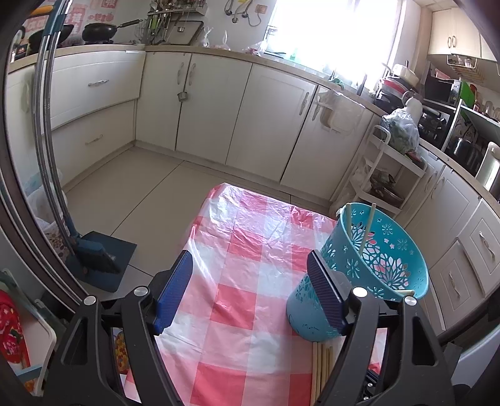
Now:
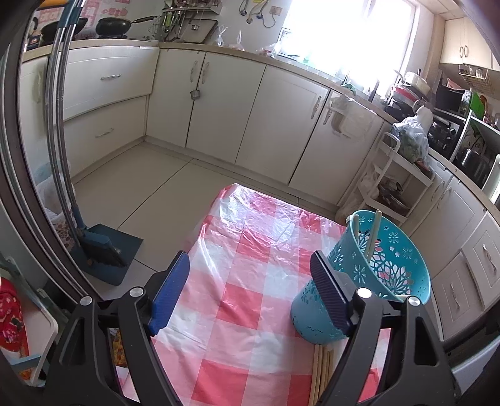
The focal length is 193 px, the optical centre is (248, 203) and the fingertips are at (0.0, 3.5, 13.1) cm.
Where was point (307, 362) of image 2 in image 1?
[306, 360]
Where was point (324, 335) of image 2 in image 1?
[322, 333]
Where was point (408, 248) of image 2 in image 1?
[403, 239]
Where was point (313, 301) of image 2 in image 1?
[308, 298]
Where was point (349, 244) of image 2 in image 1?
[341, 237]
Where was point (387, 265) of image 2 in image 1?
[382, 258]
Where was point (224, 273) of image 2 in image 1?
[216, 274]
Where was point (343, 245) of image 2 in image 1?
[334, 239]
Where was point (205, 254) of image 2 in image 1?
[196, 256]
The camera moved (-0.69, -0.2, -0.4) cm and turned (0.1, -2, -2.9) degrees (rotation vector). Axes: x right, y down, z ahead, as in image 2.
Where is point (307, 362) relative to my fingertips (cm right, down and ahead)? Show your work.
In image 1: (306, 360)
Lens distortion: too large to triangulate
Depth by eye: about 17.7 cm
Right of the camera: about 7.7 cm
Down from the camera: about 20.7 cm
From the fingertips = (right, down, depth) - fingertips = (7.7, 20.7, 17.7) - (0.0, 3.5, 13.1) = (7.7, 17.2, 4.6) cm
Is that point where the fingertips would close? no
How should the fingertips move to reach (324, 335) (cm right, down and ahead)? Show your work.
In image 1: (322, 333)
Lens distortion: too large to triangulate
Depth by eye: about 17.8 cm
Right of the camera: about 9.2 cm
Down from the camera: about 16.0 cm
From the fingertips = (right, down, depth) - fingertips = (9.2, 16.0, 17.8) - (0.0, 3.5, 13.1) = (9.2, 12.5, 4.7) cm
Is that point where the fingertips would close? no
